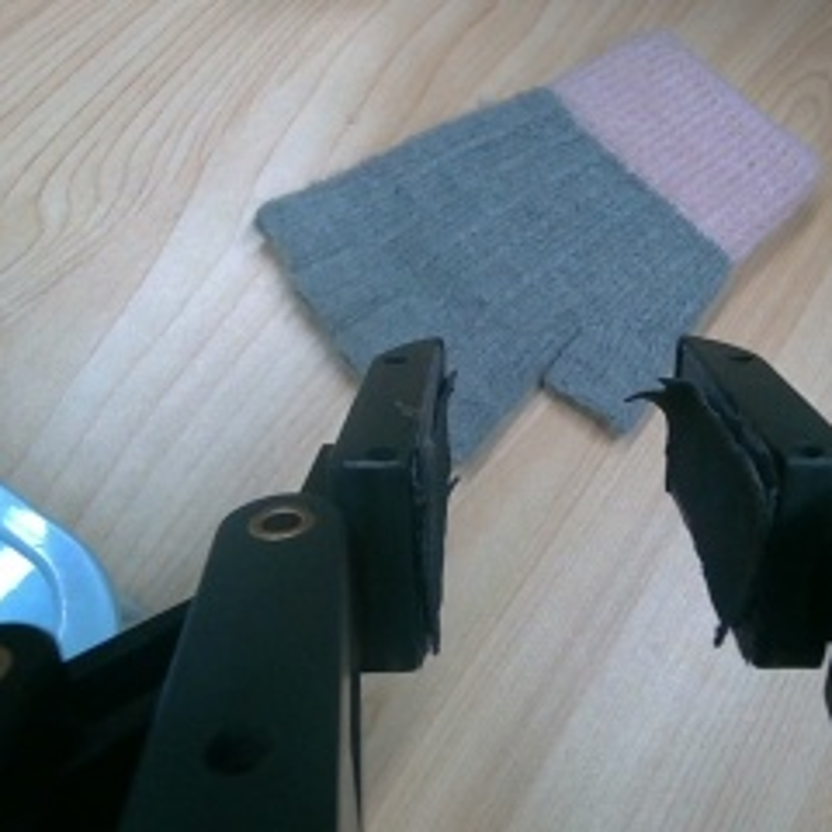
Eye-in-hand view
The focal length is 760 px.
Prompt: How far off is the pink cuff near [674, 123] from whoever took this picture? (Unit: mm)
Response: 258 millimetres

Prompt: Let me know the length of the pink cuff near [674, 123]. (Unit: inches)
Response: 3.4 inches

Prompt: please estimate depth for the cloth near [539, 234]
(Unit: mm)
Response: 232 millimetres

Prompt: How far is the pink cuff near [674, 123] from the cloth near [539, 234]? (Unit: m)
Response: 0.070 metres

